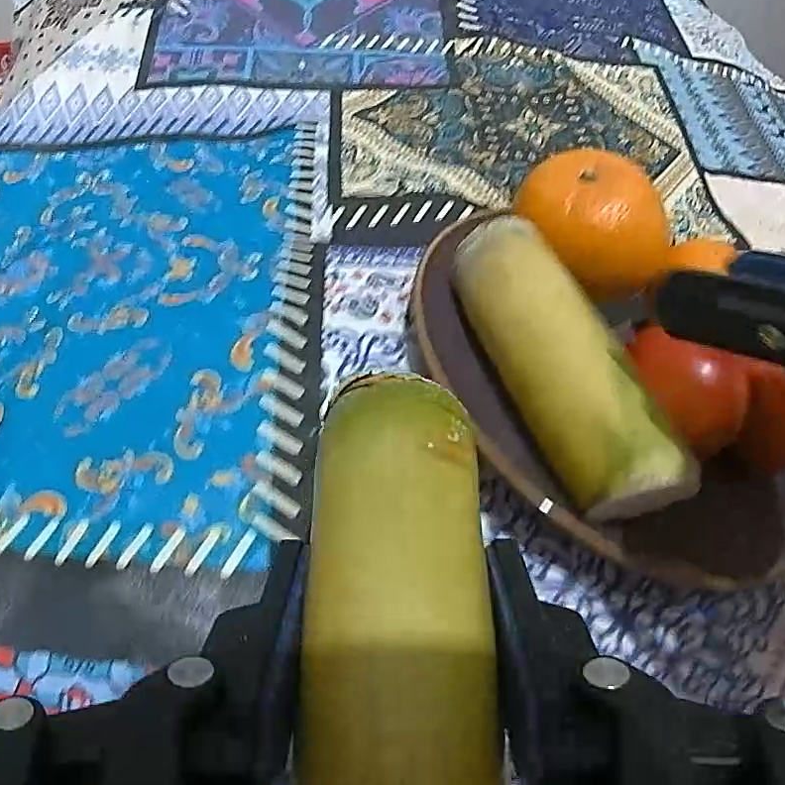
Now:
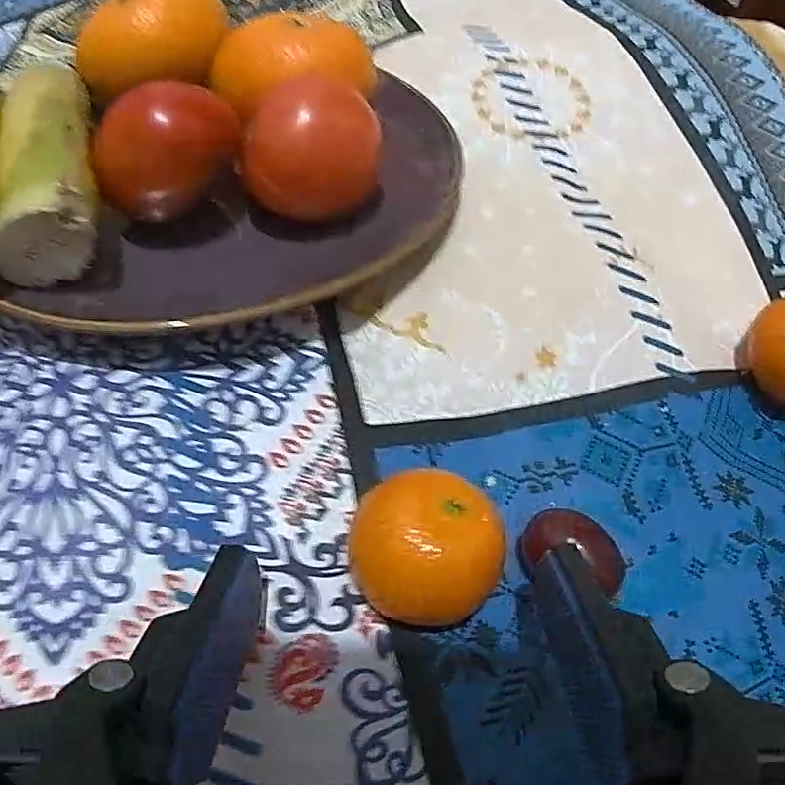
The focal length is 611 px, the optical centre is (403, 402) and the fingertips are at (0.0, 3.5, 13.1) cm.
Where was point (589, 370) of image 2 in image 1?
out of view
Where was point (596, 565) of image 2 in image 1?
out of view
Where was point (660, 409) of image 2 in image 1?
out of view
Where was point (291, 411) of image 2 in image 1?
[771, 639]
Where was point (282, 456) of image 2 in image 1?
[772, 674]
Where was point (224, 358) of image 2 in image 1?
[730, 596]
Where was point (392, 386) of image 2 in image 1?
out of view
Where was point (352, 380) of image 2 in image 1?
out of view
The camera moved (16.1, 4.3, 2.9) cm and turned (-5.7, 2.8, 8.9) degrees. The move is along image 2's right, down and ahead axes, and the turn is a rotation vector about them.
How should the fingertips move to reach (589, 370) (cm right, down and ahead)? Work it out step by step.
Match in image 1: out of view, so can't triangulate
Estimated depth ≈ 18.0 cm
Right of the camera ≈ 5.7 cm
Down from the camera ≈ -1.0 cm
Offset = (right, down, depth) − fingertips = (5.7, -1.0, 18.0) − (0.0, 3.5, 13.1) = (5.7, -4.5, 4.9) cm
Between the fingers? no
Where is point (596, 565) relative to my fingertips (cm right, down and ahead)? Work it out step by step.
Match in image 1: out of view, so can't triangulate
Estimated depth ≈ 13.6 cm
Right of the camera ≈ 4.6 cm
Down from the camera ≈ 3.9 cm
Offset = (right, down, depth) − fingertips = (4.6, 3.9, 13.6) − (0.0, 3.5, 13.1) = (4.6, 0.4, 0.5) cm
Between the fingers? maybe
